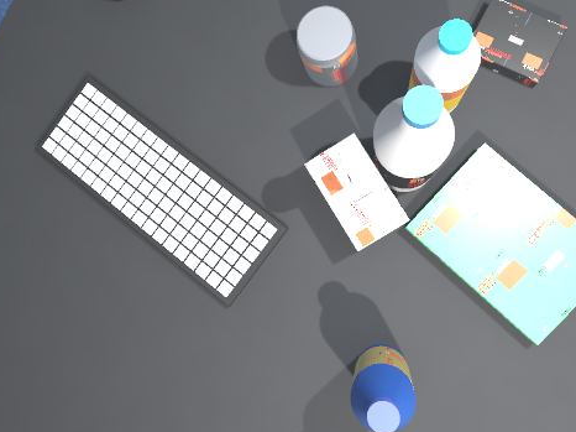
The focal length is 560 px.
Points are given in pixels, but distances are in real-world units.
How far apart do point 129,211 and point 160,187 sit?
0.177 ft

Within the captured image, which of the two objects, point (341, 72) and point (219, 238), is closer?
point (341, 72)

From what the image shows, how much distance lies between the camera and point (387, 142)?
0.512 metres

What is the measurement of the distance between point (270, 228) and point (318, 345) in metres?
0.164

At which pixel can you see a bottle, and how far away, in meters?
(412, 139), 0.477 meters

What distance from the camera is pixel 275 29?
75.2cm

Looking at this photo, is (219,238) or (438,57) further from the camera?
(219,238)

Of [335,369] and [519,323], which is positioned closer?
[519,323]

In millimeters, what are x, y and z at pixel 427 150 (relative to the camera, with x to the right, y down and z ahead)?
(124, -58, 497)

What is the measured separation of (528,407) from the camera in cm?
67.9

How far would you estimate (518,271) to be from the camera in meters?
0.659

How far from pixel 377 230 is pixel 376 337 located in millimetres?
154

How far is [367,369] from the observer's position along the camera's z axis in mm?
583

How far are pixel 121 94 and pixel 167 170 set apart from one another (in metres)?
0.135

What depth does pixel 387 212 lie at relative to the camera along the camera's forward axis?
25.23 inches

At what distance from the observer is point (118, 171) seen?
76.0 cm

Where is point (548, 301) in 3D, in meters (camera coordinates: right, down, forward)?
(0.302, 0.099, 0.652)

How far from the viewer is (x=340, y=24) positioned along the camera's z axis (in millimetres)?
633

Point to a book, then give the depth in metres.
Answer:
(512,244), 0.662 metres
